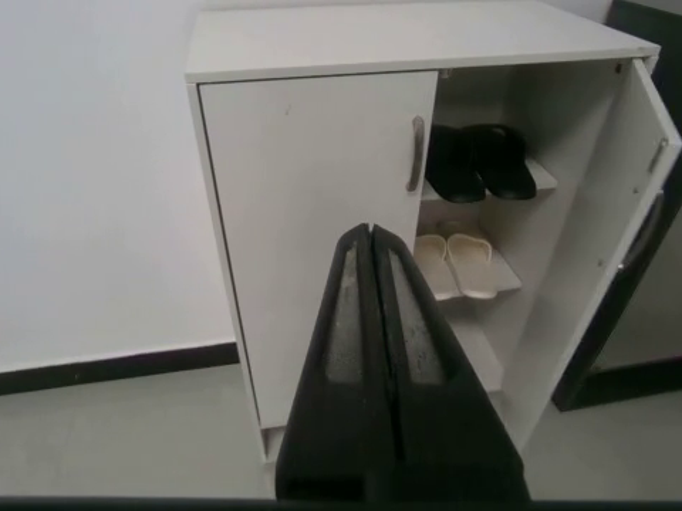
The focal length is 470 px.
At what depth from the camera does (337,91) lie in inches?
14.31

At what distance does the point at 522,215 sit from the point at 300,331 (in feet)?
1.086

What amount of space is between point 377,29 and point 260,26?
109 millimetres

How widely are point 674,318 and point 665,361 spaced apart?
128mm

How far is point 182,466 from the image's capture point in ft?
2.346

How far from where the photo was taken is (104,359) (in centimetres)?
77.8

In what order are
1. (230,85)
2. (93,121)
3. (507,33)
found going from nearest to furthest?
1. (230,85)
2. (507,33)
3. (93,121)

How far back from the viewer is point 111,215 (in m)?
0.625

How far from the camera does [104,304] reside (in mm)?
715

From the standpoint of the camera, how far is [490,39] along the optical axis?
412 millimetres

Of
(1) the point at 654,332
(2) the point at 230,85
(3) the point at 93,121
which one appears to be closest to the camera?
(2) the point at 230,85

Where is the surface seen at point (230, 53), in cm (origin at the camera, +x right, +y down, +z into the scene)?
(-8.7, -15.9, 36.7)

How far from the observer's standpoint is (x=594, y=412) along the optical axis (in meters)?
0.809

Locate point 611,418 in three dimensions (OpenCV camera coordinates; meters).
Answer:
(0.460, 0.277, 0.802)

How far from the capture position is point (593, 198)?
0.482 meters

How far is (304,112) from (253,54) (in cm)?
5.9

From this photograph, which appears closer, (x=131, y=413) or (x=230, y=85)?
(x=230, y=85)

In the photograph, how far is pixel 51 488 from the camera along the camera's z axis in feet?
2.248

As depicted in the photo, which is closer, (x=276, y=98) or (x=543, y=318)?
(x=276, y=98)

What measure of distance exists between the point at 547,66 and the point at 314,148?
12.76 inches

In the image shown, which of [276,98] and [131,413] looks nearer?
[276,98]

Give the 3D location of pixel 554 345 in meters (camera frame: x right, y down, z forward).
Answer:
(0.260, 0.110, 0.576)

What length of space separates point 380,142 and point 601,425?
0.682m
